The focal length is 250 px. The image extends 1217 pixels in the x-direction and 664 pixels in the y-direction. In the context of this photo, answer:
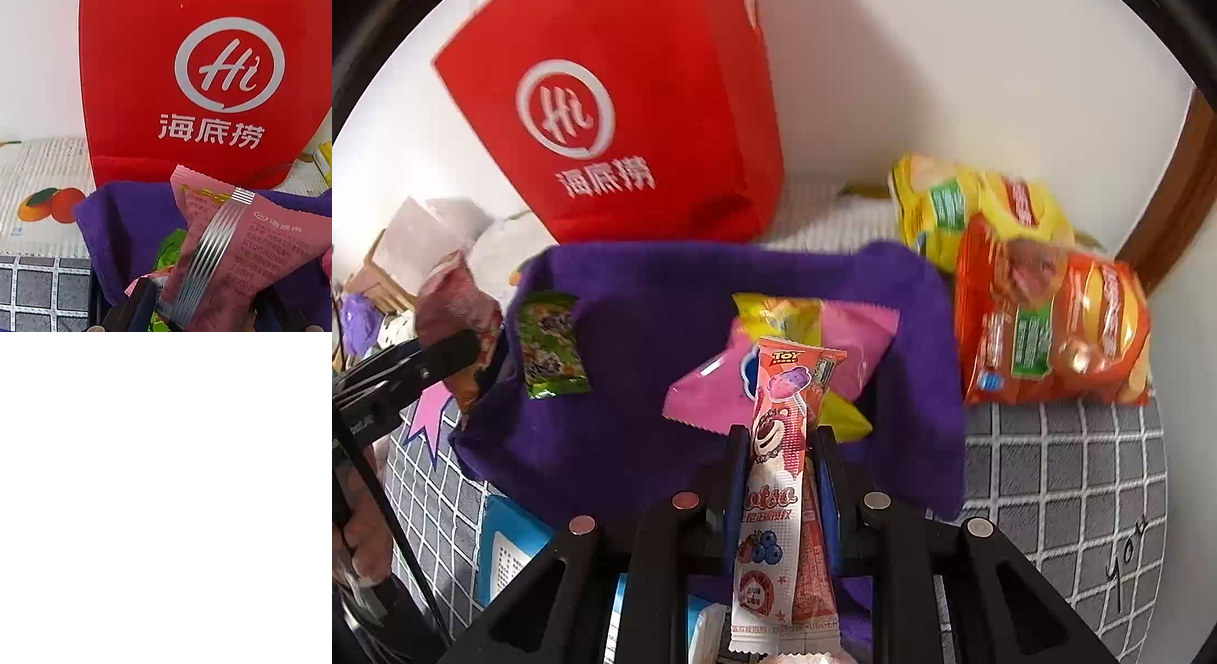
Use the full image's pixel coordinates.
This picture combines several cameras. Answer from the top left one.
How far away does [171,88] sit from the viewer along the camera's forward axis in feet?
0.627

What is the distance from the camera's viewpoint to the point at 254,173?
26.1cm

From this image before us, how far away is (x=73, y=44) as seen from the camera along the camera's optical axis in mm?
259

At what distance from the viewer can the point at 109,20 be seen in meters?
0.148

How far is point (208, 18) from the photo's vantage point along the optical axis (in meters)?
0.149

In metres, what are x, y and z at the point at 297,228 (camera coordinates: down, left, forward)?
(0.022, -0.049, 0.082)

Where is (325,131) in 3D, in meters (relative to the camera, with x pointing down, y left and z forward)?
(-0.074, -0.273, 0.372)

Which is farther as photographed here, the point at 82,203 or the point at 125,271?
the point at 82,203

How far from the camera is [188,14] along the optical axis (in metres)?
0.147

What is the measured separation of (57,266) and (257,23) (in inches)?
10.07

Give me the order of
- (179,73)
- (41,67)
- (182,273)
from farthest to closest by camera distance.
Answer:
(41,67) > (179,73) > (182,273)

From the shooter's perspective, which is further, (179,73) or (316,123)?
(316,123)

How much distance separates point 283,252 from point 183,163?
17.5cm

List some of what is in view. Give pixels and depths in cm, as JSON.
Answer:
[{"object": "red paper bag", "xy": [229, 60], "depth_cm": 17.1}, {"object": "purple cloth-lined box", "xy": [119, 223], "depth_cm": 22.5}, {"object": "pink snack packet", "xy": [233, 259], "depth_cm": 8.3}]

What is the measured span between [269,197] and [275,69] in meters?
0.134

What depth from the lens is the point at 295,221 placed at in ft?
0.278

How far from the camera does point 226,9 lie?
0.142 m

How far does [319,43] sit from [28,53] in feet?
0.997
